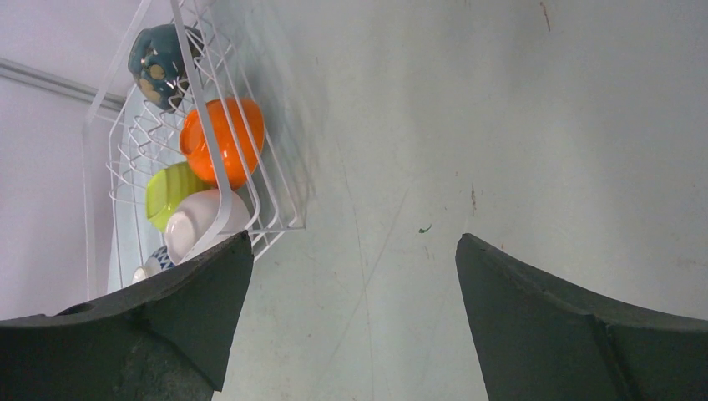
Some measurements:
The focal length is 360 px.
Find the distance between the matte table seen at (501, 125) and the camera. 26.6 cm
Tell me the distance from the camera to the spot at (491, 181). 26.4 cm
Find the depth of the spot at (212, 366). 10.7 cm
